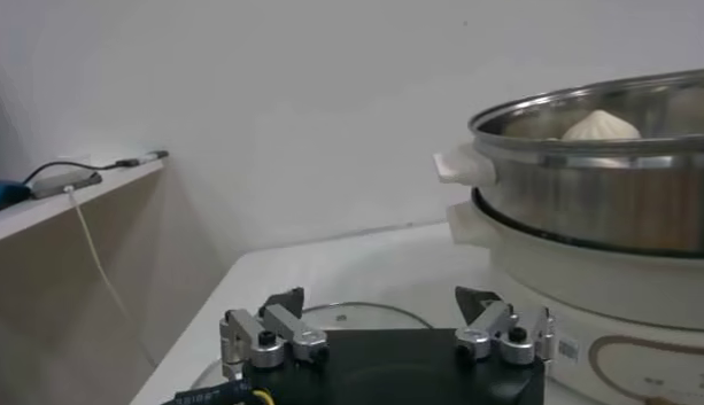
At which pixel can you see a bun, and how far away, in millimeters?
(601,127), 376 millimeters

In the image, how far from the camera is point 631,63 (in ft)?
1.883

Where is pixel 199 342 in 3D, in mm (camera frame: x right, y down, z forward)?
(-200, 184, 495)

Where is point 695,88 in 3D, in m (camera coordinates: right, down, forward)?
(0.359, -0.119, 0.383)

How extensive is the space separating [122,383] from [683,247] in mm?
1059

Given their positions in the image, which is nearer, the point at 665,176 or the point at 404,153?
the point at 665,176

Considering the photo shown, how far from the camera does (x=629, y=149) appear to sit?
0.211 meters

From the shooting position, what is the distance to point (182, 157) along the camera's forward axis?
0.691 m

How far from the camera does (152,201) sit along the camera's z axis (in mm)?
722

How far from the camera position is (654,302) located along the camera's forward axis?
23.9 cm

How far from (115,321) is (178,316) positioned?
146 millimetres

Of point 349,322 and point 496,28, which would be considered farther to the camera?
point 496,28

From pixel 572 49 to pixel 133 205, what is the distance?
81.4cm

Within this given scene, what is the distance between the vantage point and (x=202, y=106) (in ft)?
2.159

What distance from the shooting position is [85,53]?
0.646m

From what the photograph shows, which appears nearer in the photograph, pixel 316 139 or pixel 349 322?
pixel 349 322

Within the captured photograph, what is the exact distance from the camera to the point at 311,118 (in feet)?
2.129

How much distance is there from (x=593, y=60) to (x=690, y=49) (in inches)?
5.55
